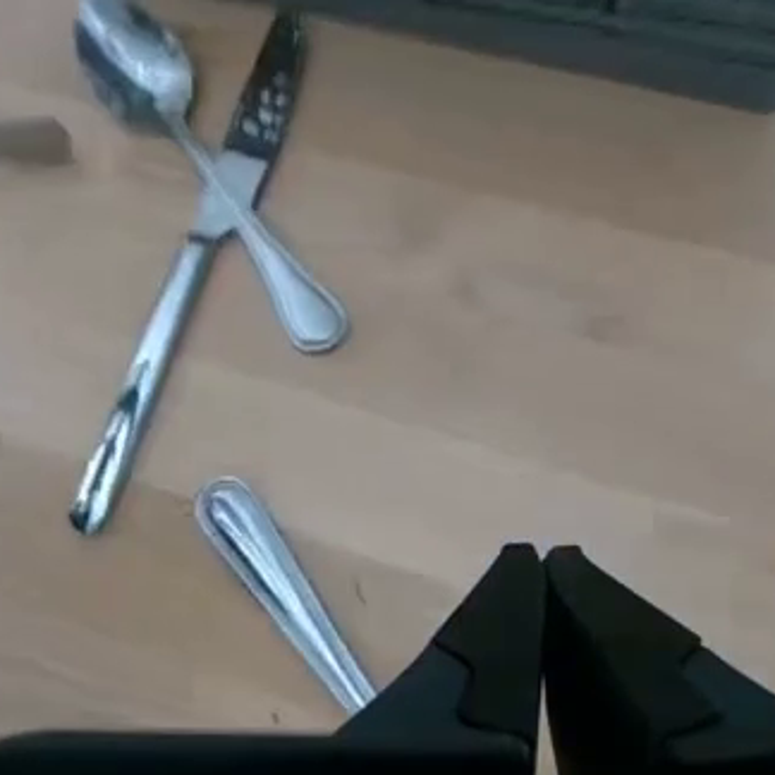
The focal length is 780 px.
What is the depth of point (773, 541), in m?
0.23
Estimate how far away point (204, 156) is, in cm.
29.9
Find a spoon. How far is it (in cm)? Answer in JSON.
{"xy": [135, 60], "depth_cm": 29.8}
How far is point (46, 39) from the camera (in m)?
0.33
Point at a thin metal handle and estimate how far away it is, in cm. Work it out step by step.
Pixel: (108, 467)
Edge pixels: (82, 532), (205, 239)
Size in the image = √((205 − 82)² + (532 − 239)²) = 318 px
Physical size ≈ 11.3 cm
Depth = focal length × physical size / size in the image = 780 × 11.3 / 318 = 27.7 cm
